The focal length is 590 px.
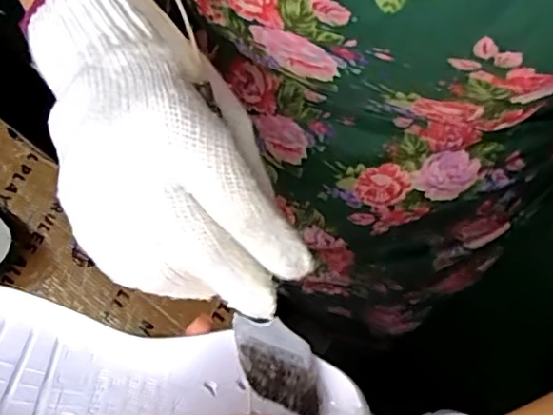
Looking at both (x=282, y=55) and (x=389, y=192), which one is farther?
(x=389, y=192)

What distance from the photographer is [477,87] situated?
0.231m

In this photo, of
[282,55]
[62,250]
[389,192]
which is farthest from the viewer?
[62,250]

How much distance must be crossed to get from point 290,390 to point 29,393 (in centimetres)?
12.2

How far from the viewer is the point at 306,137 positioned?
0.357m

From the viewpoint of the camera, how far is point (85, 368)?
0.272 meters

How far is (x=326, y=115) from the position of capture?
0.347 m

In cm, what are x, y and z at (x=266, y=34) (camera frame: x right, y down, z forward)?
(-0.6, -7.6, 26.3)

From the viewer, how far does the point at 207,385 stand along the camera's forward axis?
10.99 inches

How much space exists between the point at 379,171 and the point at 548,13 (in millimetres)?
186

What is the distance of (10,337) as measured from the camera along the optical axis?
0.901ft

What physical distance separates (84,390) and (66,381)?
1.1 cm

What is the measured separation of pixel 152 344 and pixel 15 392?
6.6 cm

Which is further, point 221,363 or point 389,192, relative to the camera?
point 389,192

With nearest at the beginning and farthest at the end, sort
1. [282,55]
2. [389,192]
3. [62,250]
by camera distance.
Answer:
1. [282,55]
2. [389,192]
3. [62,250]

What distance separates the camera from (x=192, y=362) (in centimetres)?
27.8

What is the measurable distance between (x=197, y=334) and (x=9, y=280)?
37.0cm

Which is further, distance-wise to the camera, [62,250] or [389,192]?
[62,250]

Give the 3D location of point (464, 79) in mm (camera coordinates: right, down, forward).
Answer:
(68, -47, 226)

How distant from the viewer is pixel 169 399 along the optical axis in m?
0.266

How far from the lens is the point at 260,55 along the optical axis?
0.287 m

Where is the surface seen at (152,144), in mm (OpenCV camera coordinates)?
(-45, -22, 209)

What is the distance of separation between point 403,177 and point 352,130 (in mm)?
47
